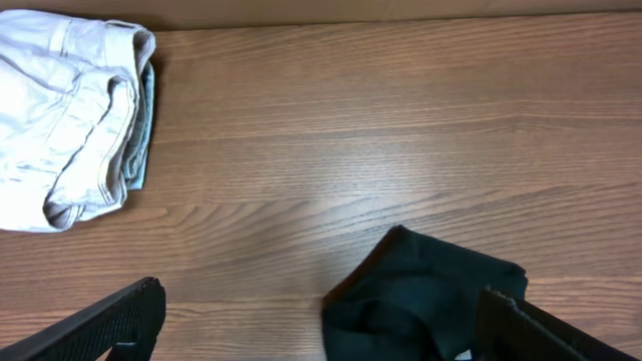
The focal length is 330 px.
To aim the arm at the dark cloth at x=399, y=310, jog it 93 millimetres to the right and 239 millimetres down.
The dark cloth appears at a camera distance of 391 millimetres.
